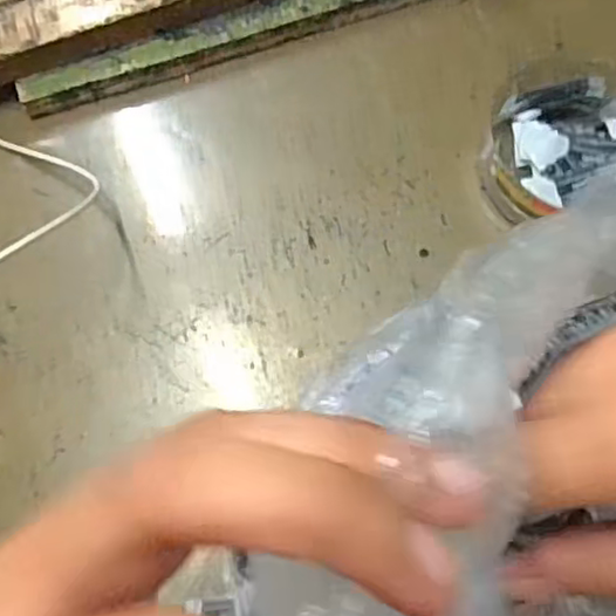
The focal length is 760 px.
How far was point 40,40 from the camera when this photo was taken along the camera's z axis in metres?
0.41

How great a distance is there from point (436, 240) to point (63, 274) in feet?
0.66

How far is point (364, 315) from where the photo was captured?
40.0 cm

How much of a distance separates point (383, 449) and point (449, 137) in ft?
1.09

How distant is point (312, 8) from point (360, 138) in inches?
3.51

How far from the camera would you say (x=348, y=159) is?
0.43 metres

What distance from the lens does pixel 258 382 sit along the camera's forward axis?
390mm

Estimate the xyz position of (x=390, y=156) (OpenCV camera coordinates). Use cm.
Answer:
(4.7, -8.7, 43.0)

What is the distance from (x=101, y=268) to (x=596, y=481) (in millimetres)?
305

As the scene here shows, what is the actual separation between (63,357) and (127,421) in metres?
0.05

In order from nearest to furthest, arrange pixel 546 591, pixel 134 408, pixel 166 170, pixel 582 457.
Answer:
pixel 582 457 → pixel 546 591 → pixel 134 408 → pixel 166 170

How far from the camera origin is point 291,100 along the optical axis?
444 mm

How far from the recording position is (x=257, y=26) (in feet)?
1.45

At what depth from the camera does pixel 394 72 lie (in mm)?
449

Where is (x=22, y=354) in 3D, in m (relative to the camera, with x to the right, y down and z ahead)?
(-0.147, 0.022, 0.403)

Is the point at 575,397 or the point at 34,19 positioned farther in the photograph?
the point at 34,19

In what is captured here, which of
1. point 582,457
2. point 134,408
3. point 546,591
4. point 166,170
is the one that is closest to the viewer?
point 582,457

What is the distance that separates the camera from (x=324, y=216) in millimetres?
421

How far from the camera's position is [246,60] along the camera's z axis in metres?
0.46

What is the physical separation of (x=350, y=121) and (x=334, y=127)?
1.0cm

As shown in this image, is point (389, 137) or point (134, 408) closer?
point (134, 408)

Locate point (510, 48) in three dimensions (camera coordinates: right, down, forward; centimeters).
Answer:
(12.4, -15.9, 45.0)
